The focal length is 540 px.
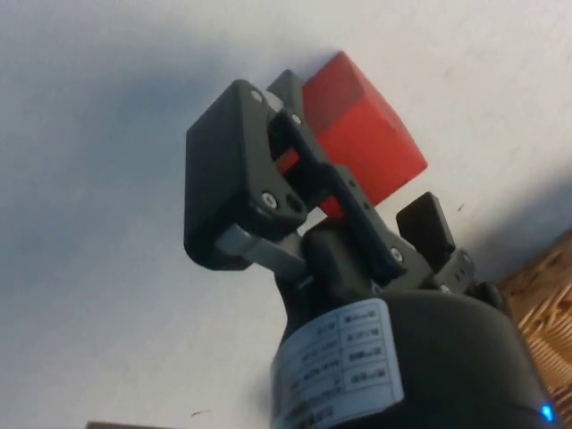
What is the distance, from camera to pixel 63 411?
397 mm

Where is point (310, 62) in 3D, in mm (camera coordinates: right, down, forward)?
(11, -76, 257)

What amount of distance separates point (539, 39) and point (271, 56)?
12.9 centimetres

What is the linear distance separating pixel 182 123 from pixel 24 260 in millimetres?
127

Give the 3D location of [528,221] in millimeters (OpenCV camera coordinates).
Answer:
(146, -2, 333)

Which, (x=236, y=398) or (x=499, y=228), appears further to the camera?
(x=236, y=398)

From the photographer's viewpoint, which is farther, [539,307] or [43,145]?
[539,307]

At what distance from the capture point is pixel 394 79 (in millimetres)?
266

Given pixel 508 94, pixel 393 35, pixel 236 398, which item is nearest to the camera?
pixel 393 35

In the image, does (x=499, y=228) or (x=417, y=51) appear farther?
(x=499, y=228)

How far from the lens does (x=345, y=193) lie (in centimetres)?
16.5

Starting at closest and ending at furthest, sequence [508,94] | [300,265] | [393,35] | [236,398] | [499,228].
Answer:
1. [300,265]
2. [393,35]
3. [508,94]
4. [499,228]
5. [236,398]

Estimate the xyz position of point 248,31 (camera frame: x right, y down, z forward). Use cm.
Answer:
(-1.7, -8.6, 24.5)

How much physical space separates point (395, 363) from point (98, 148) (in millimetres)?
212

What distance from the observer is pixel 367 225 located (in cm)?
15.4

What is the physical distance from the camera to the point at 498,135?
29.3 cm

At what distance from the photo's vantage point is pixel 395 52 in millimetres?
258

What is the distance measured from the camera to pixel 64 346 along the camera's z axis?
356mm

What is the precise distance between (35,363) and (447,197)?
285 millimetres

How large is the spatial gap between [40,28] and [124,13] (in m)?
0.037

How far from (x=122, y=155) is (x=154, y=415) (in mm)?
225

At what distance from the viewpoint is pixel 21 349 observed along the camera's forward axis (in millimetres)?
354

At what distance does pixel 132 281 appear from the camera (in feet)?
1.078
